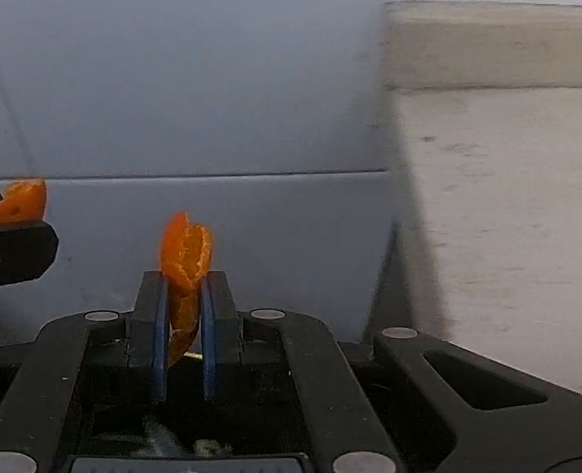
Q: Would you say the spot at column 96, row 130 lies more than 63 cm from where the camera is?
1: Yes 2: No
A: 2: No
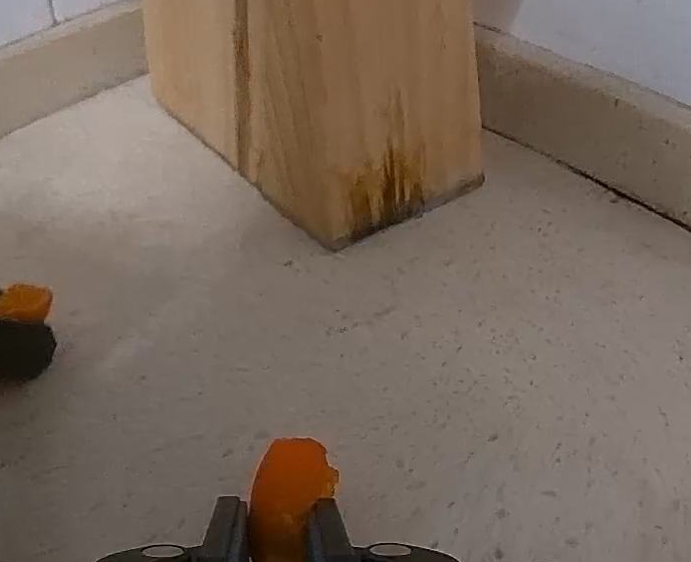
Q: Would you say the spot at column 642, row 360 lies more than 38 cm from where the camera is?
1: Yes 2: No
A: 2: No
